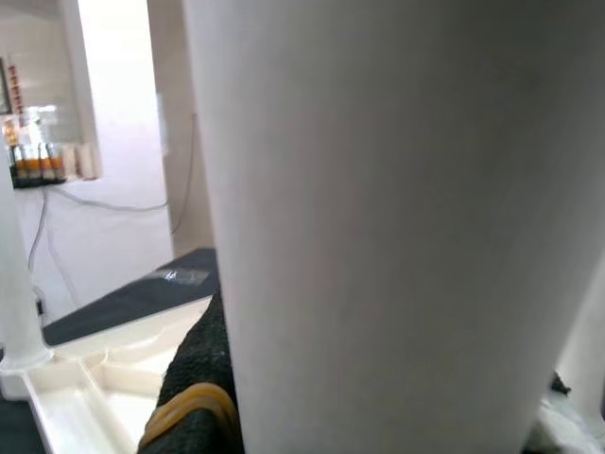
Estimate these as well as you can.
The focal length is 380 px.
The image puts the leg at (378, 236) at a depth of 1.9 inches.
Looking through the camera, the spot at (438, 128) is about 1.7 inches away.
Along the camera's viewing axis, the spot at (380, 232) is 1.9 inches out.
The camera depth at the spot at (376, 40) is 1.6 inches.
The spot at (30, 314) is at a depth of 15.6 inches.
